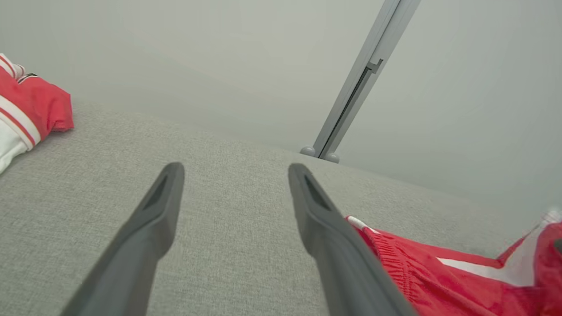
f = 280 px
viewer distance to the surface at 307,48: 62.1 cm
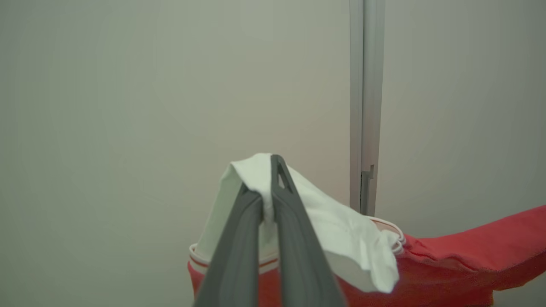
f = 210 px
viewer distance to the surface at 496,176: 51.8 cm
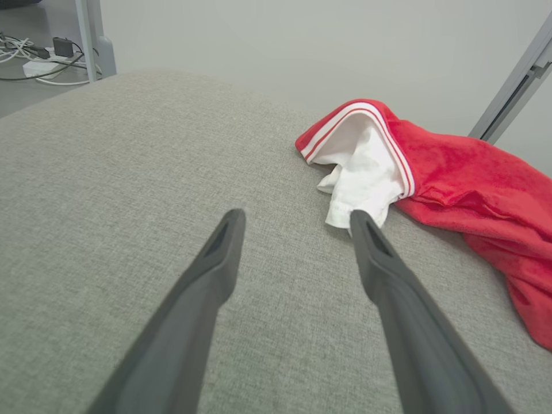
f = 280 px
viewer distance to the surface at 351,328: 15.9 cm
